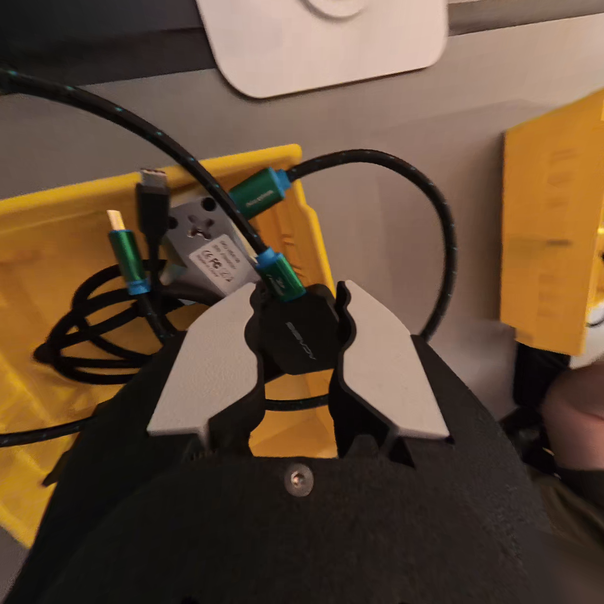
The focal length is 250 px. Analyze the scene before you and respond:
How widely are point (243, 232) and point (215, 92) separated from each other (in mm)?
150

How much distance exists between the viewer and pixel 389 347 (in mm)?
87

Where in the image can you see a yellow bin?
(65,228)

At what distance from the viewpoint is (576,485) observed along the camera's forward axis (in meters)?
0.437

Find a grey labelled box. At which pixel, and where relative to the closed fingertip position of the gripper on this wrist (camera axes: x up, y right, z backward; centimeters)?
(209,251), offset (2.1, -5.3, -0.4)

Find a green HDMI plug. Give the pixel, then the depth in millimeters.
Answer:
(281, 277), 139 millimeters

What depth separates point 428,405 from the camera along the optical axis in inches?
2.67

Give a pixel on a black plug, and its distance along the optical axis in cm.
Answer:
(152,202), 9.8 cm

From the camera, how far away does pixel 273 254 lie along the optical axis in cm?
13.6

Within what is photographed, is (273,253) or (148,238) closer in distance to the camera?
(148,238)

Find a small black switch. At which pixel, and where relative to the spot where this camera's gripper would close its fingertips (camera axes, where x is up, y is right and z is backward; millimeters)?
[294, 340], offset (-33, -4, -18)

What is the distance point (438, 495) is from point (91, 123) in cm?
27.1

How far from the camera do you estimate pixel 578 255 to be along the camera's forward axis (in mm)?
277

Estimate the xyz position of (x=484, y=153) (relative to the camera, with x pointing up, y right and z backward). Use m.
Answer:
(0.179, 0.220, -0.305)

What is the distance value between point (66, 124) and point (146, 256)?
0.324ft

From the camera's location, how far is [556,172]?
27.1 cm

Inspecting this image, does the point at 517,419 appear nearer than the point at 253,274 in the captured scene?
No

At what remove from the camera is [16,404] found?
0.509 ft

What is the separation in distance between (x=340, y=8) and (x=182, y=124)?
0.160 metres

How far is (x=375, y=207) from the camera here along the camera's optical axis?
27.4 centimetres

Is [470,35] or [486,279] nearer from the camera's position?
[470,35]

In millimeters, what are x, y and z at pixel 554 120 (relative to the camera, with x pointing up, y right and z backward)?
(185, 257, -258)
